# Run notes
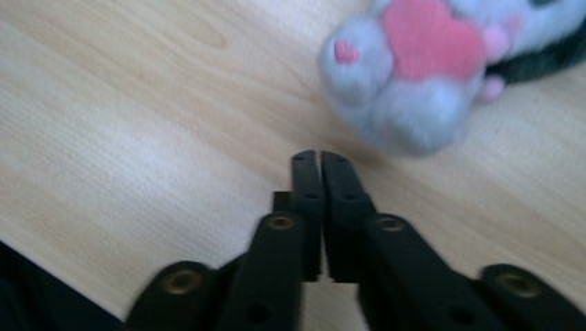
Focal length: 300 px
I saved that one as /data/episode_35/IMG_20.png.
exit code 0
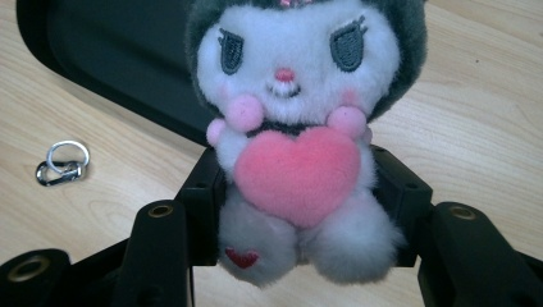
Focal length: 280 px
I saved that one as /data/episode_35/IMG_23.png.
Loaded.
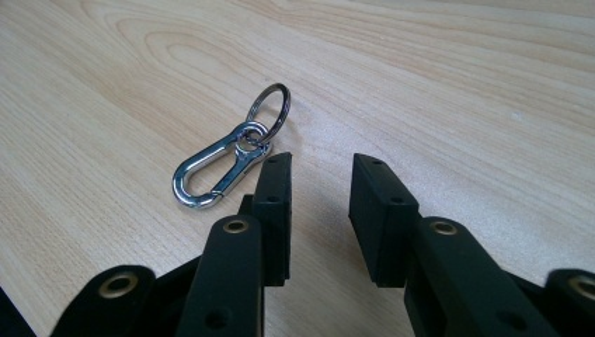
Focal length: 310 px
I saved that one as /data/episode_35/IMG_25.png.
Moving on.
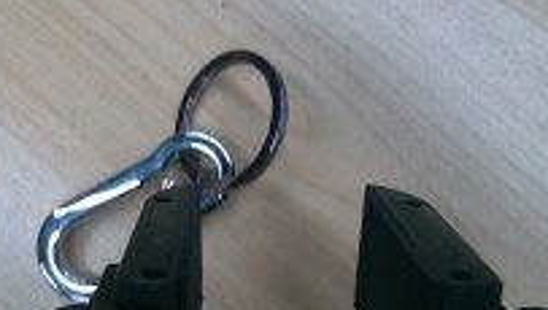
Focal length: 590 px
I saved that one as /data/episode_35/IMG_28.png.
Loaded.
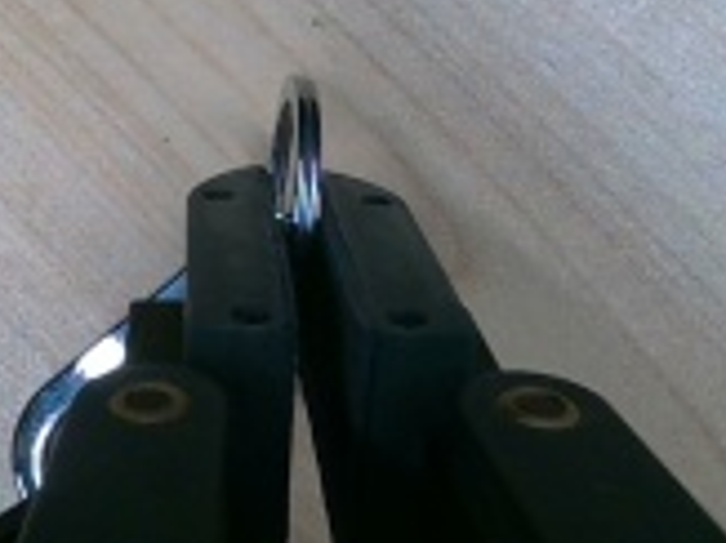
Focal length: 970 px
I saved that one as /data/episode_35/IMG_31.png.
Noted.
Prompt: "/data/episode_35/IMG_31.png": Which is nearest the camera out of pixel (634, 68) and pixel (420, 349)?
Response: Pixel (420, 349)

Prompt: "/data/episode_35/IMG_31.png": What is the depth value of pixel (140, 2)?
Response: Approx. 4.7 inches

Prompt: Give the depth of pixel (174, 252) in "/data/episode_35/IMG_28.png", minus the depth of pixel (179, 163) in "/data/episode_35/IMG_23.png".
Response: -6.4 inches

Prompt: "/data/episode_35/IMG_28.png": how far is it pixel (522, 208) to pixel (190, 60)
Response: Approx. 3.1 inches

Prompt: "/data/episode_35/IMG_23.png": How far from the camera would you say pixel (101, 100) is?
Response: Approx. 10.0 inches

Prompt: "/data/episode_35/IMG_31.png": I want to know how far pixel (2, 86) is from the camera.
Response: Approx. 4.6 inches

